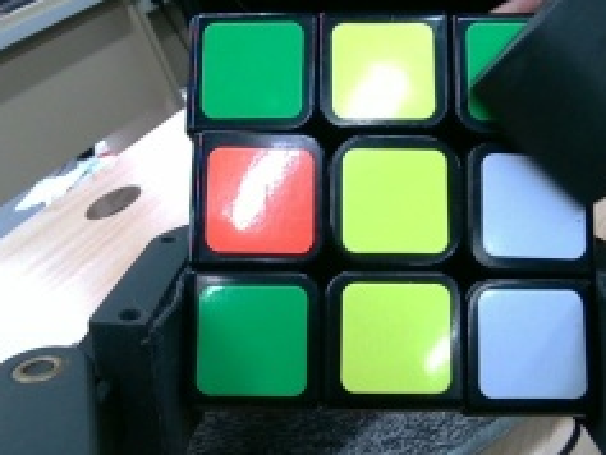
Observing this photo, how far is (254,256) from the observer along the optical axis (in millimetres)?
86

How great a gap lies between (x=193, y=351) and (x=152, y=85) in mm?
1914

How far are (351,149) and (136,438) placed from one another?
0.052 m

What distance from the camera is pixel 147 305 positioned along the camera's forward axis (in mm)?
76

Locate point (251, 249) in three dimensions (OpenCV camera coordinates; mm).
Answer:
(-8, 3, 86)

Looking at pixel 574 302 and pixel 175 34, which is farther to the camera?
pixel 175 34

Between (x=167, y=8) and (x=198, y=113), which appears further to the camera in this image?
(x=167, y=8)

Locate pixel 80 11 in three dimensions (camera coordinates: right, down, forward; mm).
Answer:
(-638, -620, 1639)

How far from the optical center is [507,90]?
0.072m

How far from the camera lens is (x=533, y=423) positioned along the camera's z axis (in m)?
0.187

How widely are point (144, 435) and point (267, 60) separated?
59 millimetres

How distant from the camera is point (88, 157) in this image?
2532 mm

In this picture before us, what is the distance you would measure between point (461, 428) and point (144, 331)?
0.138m

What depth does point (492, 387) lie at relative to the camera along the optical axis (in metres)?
0.078

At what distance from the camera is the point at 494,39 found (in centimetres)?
8.7

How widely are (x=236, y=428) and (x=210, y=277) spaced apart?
144 mm

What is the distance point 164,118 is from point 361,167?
1943mm

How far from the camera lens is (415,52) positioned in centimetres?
8.8

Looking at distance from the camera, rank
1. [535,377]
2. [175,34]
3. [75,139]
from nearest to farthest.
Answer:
[535,377]
[75,139]
[175,34]

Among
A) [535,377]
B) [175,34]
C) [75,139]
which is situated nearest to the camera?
[535,377]

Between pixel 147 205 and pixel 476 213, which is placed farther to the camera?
pixel 147 205

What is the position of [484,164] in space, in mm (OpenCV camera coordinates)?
(28, -10, 85)

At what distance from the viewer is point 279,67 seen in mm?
90
